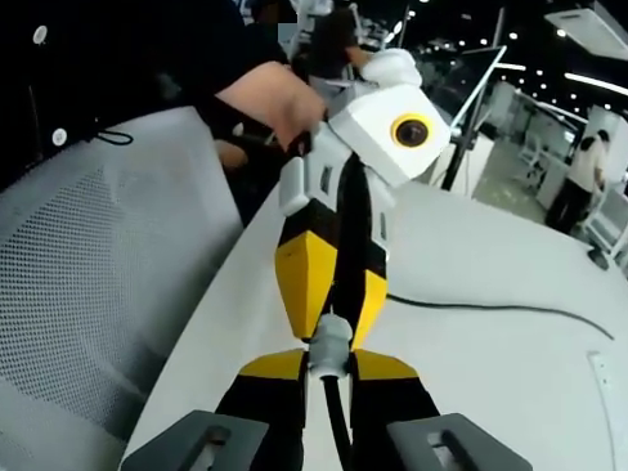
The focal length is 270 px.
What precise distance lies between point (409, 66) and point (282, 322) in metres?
0.25

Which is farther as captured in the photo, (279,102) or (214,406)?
(279,102)

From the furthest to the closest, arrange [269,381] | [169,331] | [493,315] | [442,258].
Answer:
[442,258] > [493,315] > [169,331] > [269,381]

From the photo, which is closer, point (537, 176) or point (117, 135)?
point (117, 135)

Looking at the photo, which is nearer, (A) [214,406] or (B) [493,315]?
(A) [214,406]

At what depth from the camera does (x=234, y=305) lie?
0.868 ft

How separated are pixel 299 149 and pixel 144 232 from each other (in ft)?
0.60

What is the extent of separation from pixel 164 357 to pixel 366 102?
29.1 cm

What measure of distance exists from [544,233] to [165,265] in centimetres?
84.1

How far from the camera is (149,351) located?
0.711ft

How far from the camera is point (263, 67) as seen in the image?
0.24 meters

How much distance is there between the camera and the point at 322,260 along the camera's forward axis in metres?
0.13

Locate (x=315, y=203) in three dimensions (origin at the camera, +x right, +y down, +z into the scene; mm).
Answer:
(1, -17, 144)

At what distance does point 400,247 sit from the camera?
39.3 cm

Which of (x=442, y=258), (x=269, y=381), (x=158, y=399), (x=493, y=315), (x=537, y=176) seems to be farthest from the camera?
(x=537, y=176)

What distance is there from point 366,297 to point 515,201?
12.438ft

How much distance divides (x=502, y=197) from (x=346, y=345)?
11.903ft

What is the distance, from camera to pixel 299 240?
0.13 m

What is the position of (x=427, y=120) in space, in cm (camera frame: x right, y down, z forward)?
(7.5, -7.5, 15.8)

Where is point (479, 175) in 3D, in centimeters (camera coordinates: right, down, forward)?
(123.2, -43.0, 173.5)

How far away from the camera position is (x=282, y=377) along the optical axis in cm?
8.8

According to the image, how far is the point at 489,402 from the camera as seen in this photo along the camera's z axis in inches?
7.98

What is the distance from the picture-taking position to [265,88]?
0.24 metres
